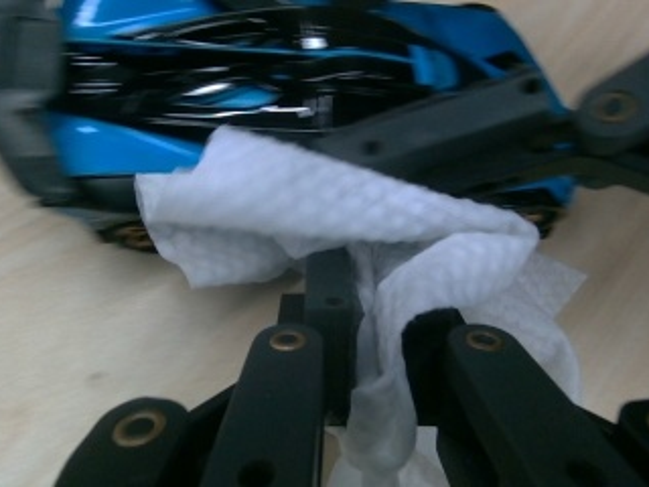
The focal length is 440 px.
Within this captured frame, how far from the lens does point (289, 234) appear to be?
70mm

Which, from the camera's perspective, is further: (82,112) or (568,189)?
(568,189)

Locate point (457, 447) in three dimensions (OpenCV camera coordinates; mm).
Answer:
(18, 28, 60)

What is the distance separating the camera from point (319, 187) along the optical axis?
67 millimetres

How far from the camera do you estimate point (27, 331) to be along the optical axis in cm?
9.5

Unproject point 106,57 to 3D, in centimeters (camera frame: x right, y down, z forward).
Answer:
(-4.6, -3.9, 9.2)

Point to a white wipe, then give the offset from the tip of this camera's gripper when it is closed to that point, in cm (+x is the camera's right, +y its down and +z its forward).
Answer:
[325, 214], offset (-0.8, -1.2, -4.6)

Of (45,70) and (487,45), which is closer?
(45,70)

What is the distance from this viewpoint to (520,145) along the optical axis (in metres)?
0.075

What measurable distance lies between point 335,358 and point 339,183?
2.6 cm

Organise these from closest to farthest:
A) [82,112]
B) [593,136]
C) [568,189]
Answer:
[593,136], [82,112], [568,189]

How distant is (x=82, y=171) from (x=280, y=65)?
0.046 meters

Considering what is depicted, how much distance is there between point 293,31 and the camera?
10.0cm

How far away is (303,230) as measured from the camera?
0.226 feet

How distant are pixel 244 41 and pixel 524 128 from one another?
0.062 m

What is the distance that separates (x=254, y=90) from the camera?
0.311ft

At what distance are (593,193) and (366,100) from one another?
0.323ft

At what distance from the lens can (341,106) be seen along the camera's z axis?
96 mm
